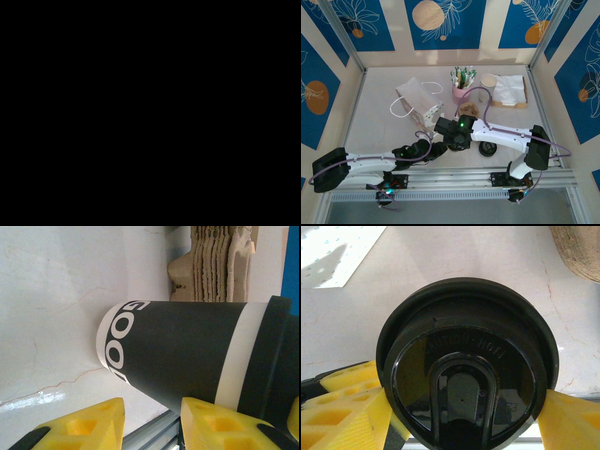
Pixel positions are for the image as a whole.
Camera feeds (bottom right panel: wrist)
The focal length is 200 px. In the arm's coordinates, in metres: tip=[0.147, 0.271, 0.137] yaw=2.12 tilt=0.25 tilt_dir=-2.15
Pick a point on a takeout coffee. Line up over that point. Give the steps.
Takeout coffee: at (463, 359)
Going straight down, the gripper lands at: (464, 399)
Gap right in the image ≈ 0.000 m
Gap up in the image ≈ 0.026 m
Image right, in the arm's axes = (cos(yaw), sin(yaw)) = (cos(2.12), sin(2.12)) = (-0.522, 0.853)
Image up, in the arm's axes = (-sin(yaw), cos(yaw)) = (-0.853, -0.522)
Move = gap right × image right + gap up × image up = 0.000 × (-0.522, 0.853) + 0.026 × (-0.853, -0.522) = (-0.022, -0.014) m
Target = tip + move = (0.147, 0.271) + (-0.022, -0.014) = (0.125, 0.257) m
Distance to move = √((-0.022)² + (-0.014)²) = 0.026 m
Already lined up (within 0.02 m)? 0.026 ≥ 0.02, so no
